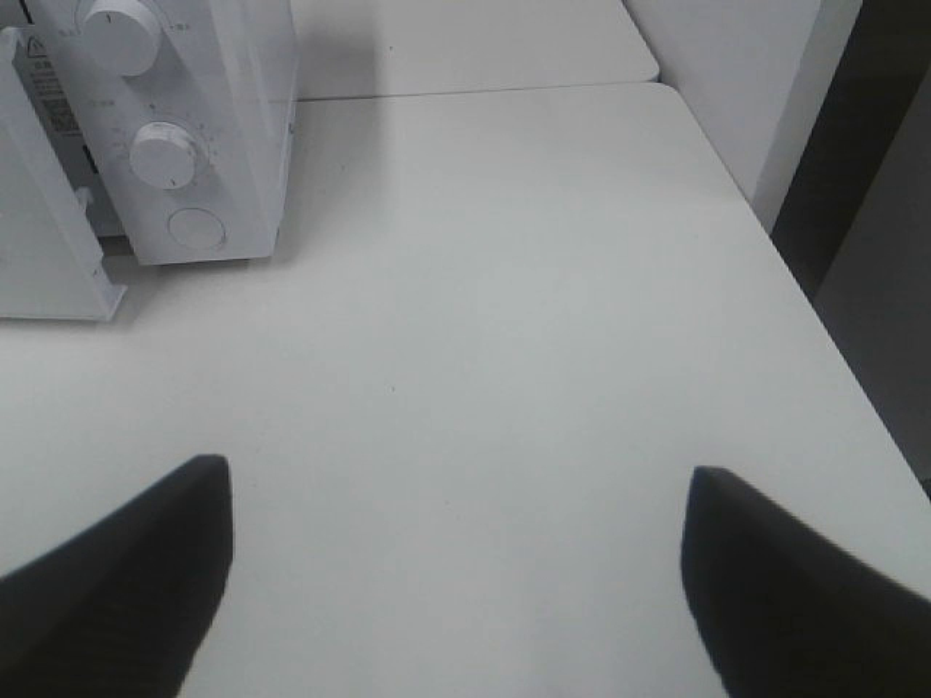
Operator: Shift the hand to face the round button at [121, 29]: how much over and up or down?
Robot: left by 17.0 cm; up by 7.8 cm
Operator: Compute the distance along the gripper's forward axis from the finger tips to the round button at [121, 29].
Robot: 30.6 cm
